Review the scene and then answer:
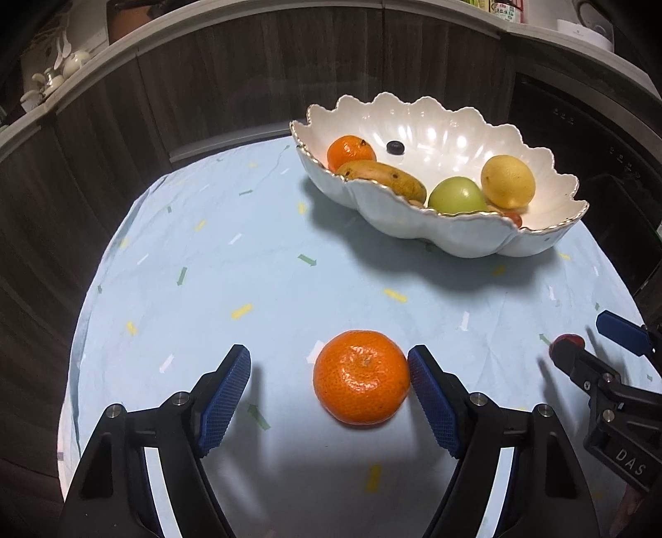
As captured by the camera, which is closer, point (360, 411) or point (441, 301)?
point (360, 411)

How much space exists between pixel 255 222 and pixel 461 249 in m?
0.16

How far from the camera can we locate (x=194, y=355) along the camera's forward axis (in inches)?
5.34

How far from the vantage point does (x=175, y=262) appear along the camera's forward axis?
18.3cm

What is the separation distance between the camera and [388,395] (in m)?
0.10

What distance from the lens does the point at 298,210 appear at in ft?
0.71

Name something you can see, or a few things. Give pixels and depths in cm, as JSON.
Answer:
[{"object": "bowl", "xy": [455, 240], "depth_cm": 12.9}, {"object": "loose orange mandarin", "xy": [359, 378], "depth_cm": 9.7}]

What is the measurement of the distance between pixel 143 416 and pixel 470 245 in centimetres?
17.1

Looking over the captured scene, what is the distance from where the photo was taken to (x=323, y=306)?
0.16 meters

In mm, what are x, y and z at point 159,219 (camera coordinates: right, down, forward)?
(-180, -66, 222)

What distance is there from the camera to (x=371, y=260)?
7.04 inches

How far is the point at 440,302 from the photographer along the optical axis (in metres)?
0.15

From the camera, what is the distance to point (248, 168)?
10.77 inches

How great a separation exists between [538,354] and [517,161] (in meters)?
0.17

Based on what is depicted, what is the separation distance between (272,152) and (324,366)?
0.29m

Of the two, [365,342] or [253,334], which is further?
[253,334]

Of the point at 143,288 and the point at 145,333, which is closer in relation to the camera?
the point at 145,333

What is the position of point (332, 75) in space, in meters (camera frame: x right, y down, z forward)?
(0.010, -0.483, 0.452)
